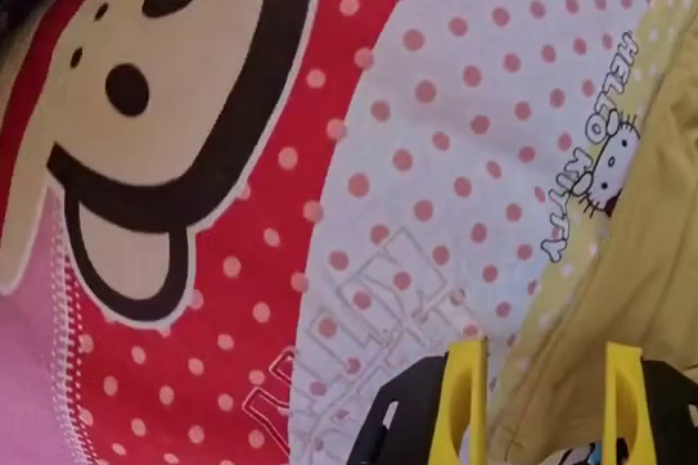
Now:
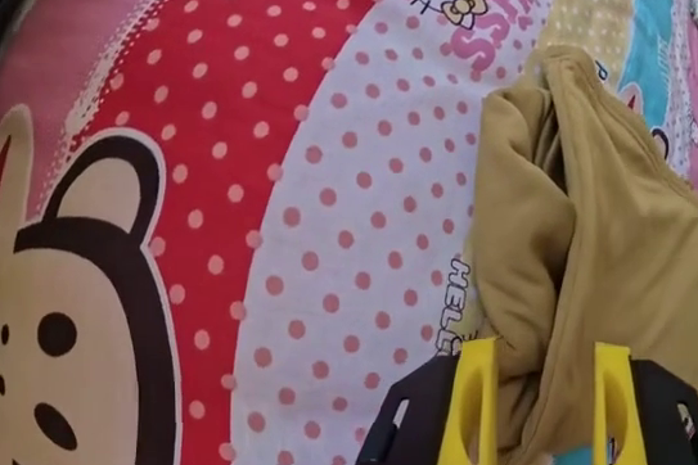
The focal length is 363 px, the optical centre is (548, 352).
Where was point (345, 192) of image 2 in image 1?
out of view
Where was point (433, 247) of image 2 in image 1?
[610, 11]
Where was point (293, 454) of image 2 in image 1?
[412, 154]
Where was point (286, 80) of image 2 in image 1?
out of view
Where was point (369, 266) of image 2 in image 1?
out of view
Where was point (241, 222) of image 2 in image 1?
out of view
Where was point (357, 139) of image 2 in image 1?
out of view
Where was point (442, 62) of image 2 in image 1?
out of view
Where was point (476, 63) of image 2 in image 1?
out of view
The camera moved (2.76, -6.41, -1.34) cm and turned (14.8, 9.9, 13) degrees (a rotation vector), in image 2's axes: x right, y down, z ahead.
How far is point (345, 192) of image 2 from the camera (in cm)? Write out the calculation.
Same point in image 1: out of view, so can't triangulate
Depth ≈ 12.4 cm
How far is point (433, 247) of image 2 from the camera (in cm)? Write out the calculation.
Same point in image 1: (610, 11)
Lens distortion: too large to triangulate
Depth ≈ 16.1 cm
